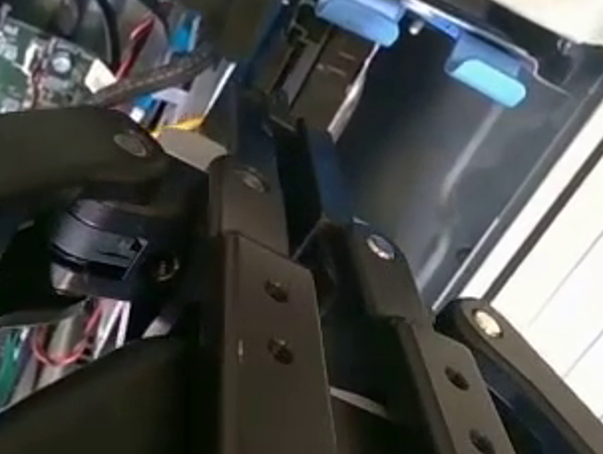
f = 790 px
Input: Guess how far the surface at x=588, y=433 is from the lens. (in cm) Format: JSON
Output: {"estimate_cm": 10.4}
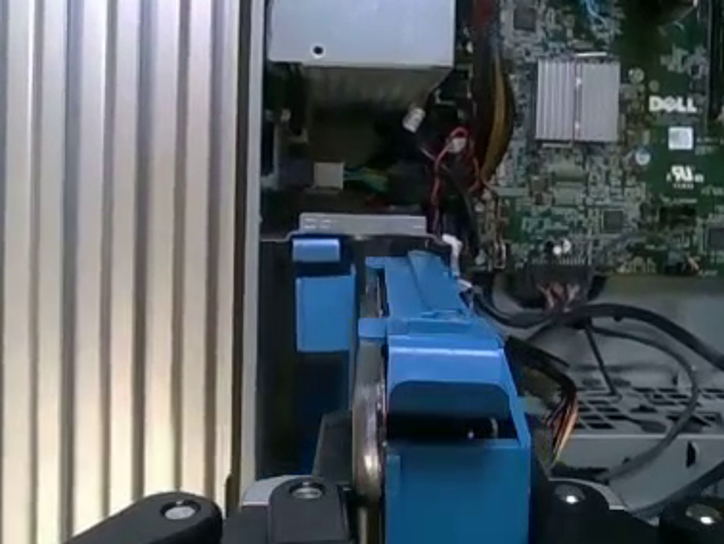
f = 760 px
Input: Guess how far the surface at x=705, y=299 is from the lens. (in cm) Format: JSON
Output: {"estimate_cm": 42.2}
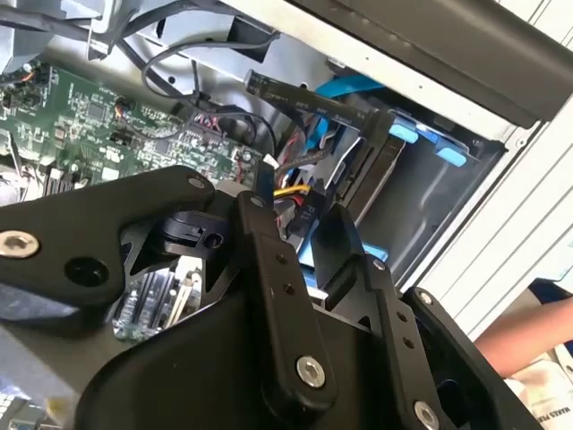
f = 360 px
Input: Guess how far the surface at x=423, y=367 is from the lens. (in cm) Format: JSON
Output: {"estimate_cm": 8.2}
